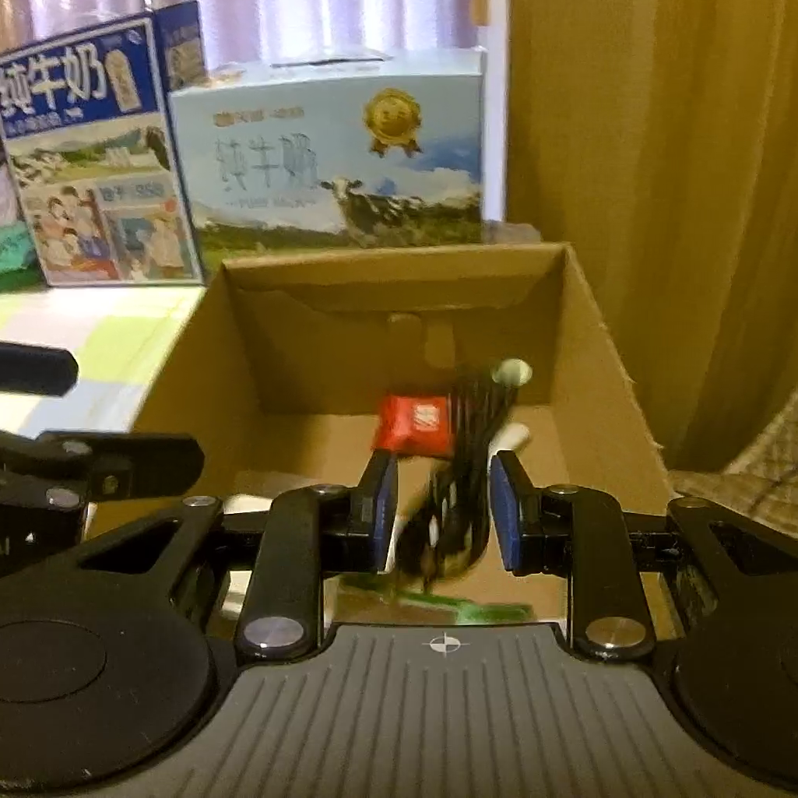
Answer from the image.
What's the depth to the red snack packet? Roughly is fine.
The depth of the red snack packet is 37 cm.
How wide is the red snack packet, so I know how far to open the claw? Roughly is fine.
The span of the red snack packet from edge to edge is 5 cm.
What distance separates the cardboard box at x=282, y=363 from the camera? Roughly is fine.
The cardboard box at x=282, y=363 is at a depth of 38 cm.
How long would a straight line from the cardboard box at x=282, y=363 to the red snack packet at x=413, y=423 be? Roughly is fine.
The direct distance between the cardboard box at x=282, y=363 and the red snack packet at x=413, y=423 works out to 10 cm.
